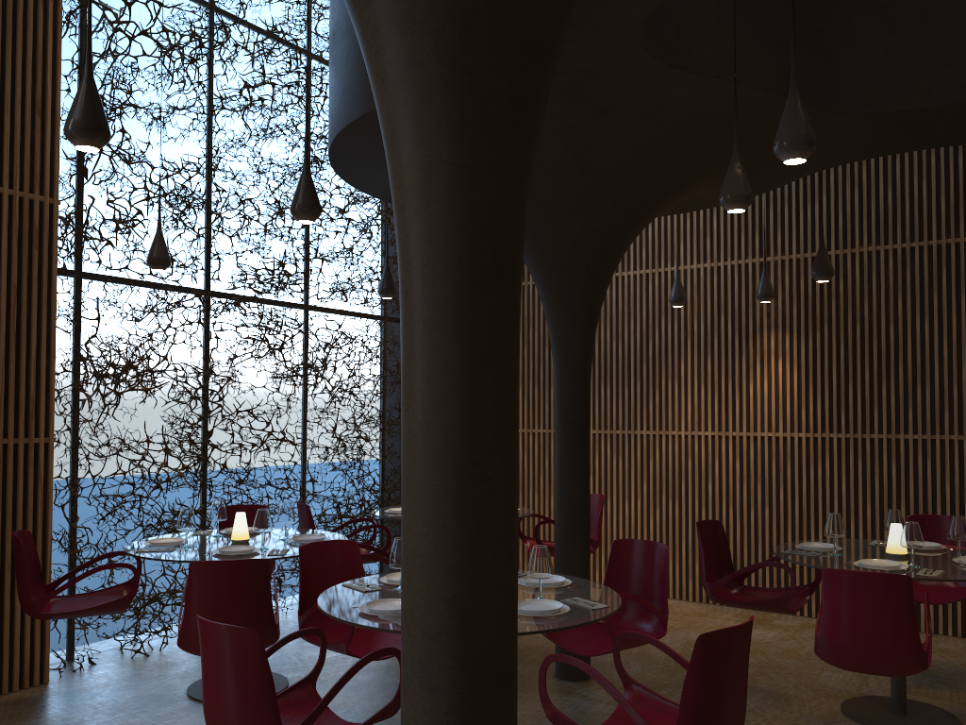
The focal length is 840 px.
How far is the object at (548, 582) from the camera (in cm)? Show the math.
Edge pixels: (518, 582), (571, 581)
Actual size ≈ 31.8 cm
Size in pixels = sqrt((571 - 518)^2 + (582 - 581)^2) = 53 px
Distance from the camera = focal length * actual size / size in pixels = 840 * 31.8 / 53 = 504.0 cm
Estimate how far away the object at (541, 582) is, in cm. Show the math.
Edge pixels: (518, 582), (569, 580)
Actual size ≈ 30.7 cm
Size in pixels = sqrt((569 - 518)^2 + (582 - 580)^2) = 51 px
Distance from the camera = focal length * actual size / size in pixels = 840 * 30.7 / 51 = 505.6 cm
